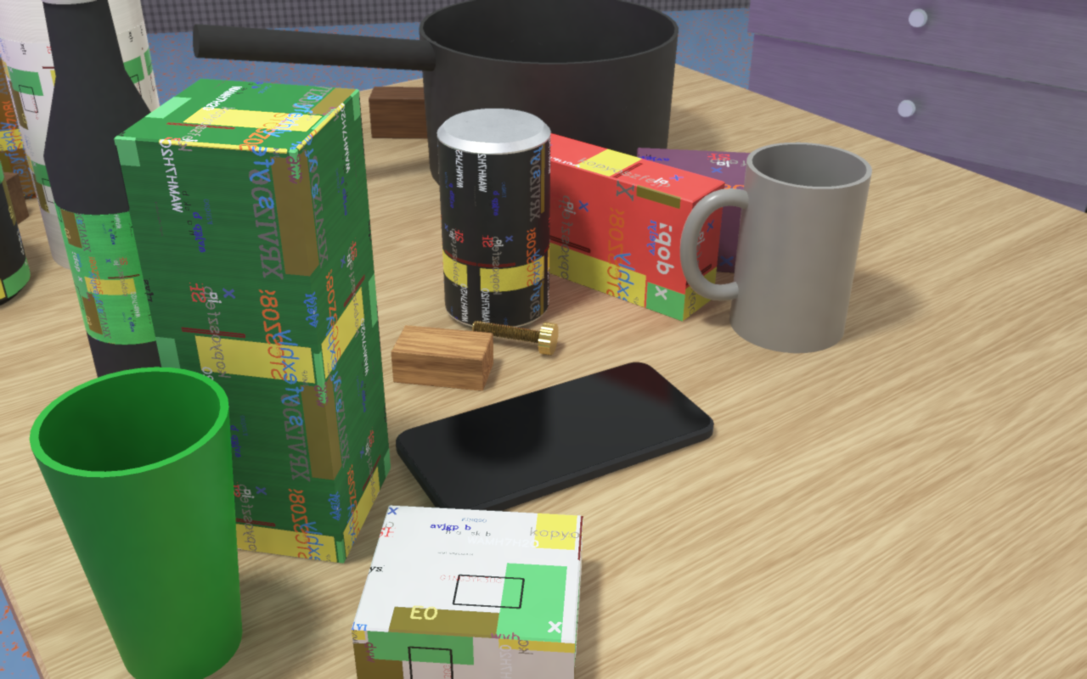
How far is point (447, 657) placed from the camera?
42.4 centimetres

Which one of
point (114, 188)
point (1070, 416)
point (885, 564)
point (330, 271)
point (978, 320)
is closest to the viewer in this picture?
point (330, 271)

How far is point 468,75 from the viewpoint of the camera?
77.8 cm

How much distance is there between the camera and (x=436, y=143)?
0.84 meters

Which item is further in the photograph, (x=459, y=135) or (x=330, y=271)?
(x=459, y=135)

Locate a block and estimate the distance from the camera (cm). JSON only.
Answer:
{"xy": [442, 357], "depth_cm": 60.4}

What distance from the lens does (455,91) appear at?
793 millimetres

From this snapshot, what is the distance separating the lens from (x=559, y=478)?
0.53 metres

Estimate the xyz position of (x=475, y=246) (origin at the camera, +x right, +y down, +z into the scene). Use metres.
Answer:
(-0.040, -0.054, 0.636)

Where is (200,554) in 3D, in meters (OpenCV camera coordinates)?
(-0.126, 0.079, 0.401)

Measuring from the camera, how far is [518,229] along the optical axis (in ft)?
2.07

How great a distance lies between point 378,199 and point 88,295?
0.30 m

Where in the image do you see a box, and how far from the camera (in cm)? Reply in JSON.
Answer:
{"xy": [627, 226], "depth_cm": 67.5}

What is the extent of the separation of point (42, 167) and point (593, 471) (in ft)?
1.38

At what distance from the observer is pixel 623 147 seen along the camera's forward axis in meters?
0.81

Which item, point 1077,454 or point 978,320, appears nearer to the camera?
point 1077,454

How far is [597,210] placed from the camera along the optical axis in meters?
0.69

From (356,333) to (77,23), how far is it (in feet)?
0.65

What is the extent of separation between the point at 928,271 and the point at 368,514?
0.43 metres
